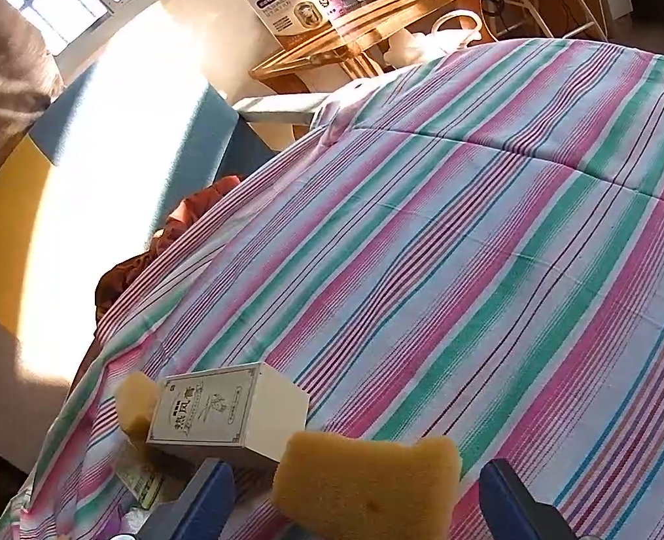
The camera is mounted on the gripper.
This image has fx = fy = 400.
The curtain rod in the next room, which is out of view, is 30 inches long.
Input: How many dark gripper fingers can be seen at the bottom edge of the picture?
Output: There are two dark gripper fingers at the bottom edge.
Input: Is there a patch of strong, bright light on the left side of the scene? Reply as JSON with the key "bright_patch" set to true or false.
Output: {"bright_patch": true}
Input: Does the camera see the spot at <371, 502> from a shorter distance than the spot at pixel <560, 257>? Yes or no?
Output: Yes.
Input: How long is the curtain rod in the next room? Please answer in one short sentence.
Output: The curtain rod is 30 inches long.
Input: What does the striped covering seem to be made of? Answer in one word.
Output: Fabric
